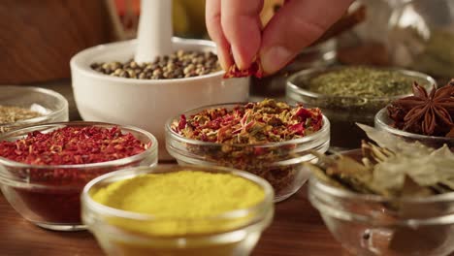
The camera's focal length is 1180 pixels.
Operator: What distance is there between the bowl of green herbs at (350,95) and the small glass bowl at (252,155)?
Robot: 113 mm
Operator: Is the bowl of green herbs at (350,95) out past 1000 mm from the camera? Return a boolean.
Robot: false
Operator: Where along the depth axis is the white ceramic mortar, counting from the camera?
Robot: 627 mm
Operator: For pixel (100,219) and the dried red pepper flake at (246,72), whose distance to the camera is larger?
Robot: the dried red pepper flake at (246,72)
Operator: the camera and the small glass bowl at (252,155) less than 1000 mm apart? Return a boolean.
Robot: true
Operator: depth of the bowl rim at (166,170)
Robot: 537 mm
Operator: In this picture, how far from the camera is pixel (151,155)?
Robot: 561 mm
